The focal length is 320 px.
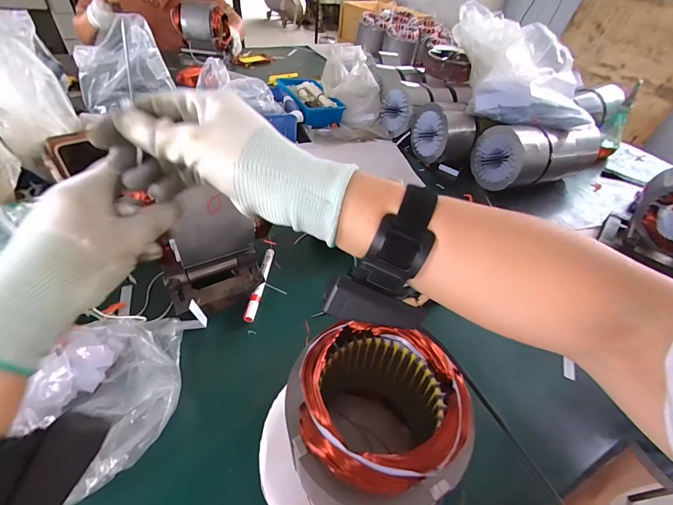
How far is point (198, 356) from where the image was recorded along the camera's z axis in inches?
17.84

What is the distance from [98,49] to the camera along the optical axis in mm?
792

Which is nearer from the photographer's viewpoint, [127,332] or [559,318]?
[559,318]

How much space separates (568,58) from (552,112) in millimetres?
186

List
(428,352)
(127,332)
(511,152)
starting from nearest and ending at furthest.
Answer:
(428,352) → (127,332) → (511,152)

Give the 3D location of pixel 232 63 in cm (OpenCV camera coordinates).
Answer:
(-43.2, -78.4, 134.1)

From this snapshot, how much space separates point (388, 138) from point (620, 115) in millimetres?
805

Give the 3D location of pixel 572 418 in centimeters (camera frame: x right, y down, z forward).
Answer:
(29.4, 20.7, 40.2)

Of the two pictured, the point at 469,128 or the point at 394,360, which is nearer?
the point at 394,360

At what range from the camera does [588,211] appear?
2.896ft

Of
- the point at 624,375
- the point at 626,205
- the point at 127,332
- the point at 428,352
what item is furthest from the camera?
the point at 626,205

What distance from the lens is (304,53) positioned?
1.62 metres

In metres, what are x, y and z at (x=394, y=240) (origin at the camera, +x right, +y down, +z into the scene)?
(0.036, -0.007, 0.201)

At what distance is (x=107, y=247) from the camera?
20.7 cm

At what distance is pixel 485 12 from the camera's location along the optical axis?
3.060ft

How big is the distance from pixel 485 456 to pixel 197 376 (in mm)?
366

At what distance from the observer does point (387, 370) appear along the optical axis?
1.119 feet

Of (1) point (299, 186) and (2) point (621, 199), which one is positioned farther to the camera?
(2) point (621, 199)

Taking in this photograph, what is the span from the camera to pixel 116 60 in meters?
0.82

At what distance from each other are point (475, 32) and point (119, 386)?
1.19 meters

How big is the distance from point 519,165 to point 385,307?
76.2 centimetres

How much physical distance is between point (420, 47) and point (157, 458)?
183.4 cm

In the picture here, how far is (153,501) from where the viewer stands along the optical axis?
33.7 centimetres
